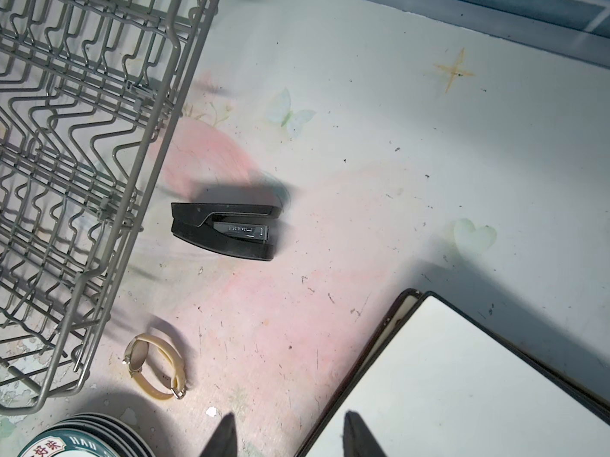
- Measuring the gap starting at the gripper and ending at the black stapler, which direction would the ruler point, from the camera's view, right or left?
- left
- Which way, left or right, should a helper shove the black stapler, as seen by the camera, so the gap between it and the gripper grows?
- left
